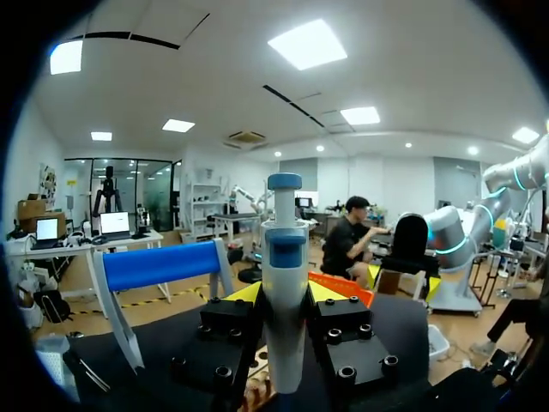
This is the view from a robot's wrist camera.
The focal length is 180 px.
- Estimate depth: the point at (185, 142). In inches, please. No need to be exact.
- 158 inches
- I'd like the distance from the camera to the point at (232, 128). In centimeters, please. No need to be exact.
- 346 centimeters
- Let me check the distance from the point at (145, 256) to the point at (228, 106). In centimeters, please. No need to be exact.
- 295 centimeters
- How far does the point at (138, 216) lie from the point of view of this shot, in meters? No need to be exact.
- 1.50 meters
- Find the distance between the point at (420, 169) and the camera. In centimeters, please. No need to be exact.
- 388 centimeters
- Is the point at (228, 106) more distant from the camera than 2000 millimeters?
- Yes
